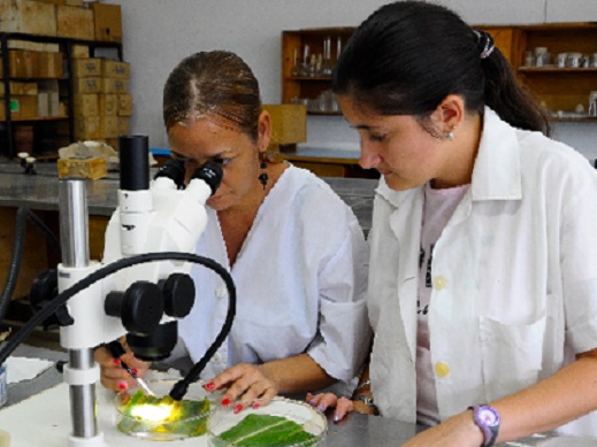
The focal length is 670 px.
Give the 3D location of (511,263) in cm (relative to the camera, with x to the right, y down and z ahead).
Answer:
(35, 7, 108)

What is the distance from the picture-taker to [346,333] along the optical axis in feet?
4.37

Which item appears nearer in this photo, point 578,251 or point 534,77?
point 578,251

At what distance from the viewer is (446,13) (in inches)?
41.7

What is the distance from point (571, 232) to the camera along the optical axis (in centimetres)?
101

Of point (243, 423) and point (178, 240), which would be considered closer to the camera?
point (178, 240)

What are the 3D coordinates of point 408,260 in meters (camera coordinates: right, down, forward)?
(0.20, 0.07, 1.23)

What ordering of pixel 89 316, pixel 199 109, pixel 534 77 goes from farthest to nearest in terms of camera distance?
1. pixel 534 77
2. pixel 199 109
3. pixel 89 316

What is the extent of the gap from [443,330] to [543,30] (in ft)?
14.8

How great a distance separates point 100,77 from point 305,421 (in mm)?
5910

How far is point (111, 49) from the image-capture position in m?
6.92

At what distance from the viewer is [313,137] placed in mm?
6104

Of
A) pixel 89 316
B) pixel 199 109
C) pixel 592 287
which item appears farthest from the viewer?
pixel 199 109

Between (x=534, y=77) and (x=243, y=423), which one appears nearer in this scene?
(x=243, y=423)

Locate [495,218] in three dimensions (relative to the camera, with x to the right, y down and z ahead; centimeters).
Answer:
(33, -1, 112)

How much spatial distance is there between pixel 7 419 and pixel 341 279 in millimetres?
642

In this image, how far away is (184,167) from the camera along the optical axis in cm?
87

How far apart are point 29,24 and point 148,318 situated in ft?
18.6

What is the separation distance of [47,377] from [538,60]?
464 centimetres

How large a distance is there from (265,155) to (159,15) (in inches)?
226

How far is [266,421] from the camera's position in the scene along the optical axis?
3.35 feet

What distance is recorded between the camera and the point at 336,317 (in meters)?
1.33

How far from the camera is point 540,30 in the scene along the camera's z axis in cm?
501
